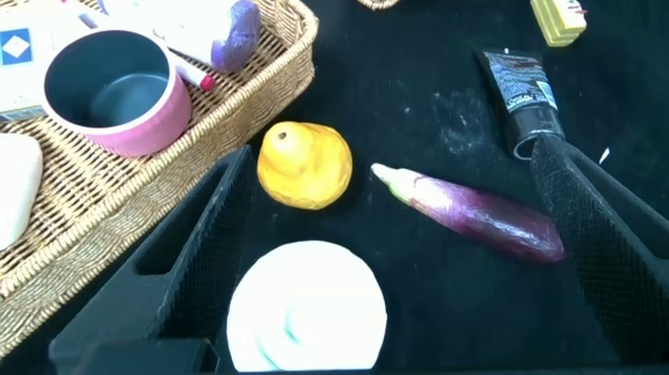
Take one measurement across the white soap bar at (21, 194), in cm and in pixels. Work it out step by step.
Actual size: about 7.2 cm
Edge pixels: (21, 134), (21, 234)
Size in pixels = 234 - 134 = 100 px
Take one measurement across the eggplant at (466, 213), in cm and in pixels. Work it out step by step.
Actual size: about 3.6 cm
Edge pixels: (459, 233), (476, 191)
Size in pixels = sqrt((476 - 459)^2 + (233 - 191)^2) = 45 px
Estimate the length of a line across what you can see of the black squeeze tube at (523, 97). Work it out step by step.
Actual size: about 5.1 cm
Edge pixels: (497, 106), (550, 89)
Size in pixels = sqrt((550 - 497)^2 + (106 - 89)^2) = 56 px
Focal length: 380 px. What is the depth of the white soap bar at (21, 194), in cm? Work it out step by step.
Depth = focal length * actual size / size in pixels = 380 * 7.2 / 100 = 27.4 cm
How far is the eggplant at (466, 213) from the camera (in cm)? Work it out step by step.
Depth = focal length * actual size / size in pixels = 380 * 3.6 / 45 = 30.4 cm
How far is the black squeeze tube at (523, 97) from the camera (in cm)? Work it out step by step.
Depth = focal length * actual size / size in pixels = 380 * 5.1 / 56 = 34.6 cm
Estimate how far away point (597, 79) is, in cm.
40.6
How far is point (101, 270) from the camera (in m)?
0.273
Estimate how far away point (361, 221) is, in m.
0.314
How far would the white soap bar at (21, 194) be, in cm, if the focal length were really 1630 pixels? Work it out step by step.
Depth = focal length * actual size / size in pixels = 1630 * 7.2 / 100 = 117.4 cm
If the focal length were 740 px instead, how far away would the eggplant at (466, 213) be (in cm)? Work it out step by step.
Depth = focal length * actual size / size in pixels = 740 * 3.6 / 45 = 59.2 cm
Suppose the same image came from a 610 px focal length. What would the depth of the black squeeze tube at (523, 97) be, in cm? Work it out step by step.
Depth = focal length * actual size / size in pixels = 610 * 5.1 / 56 = 55.6 cm
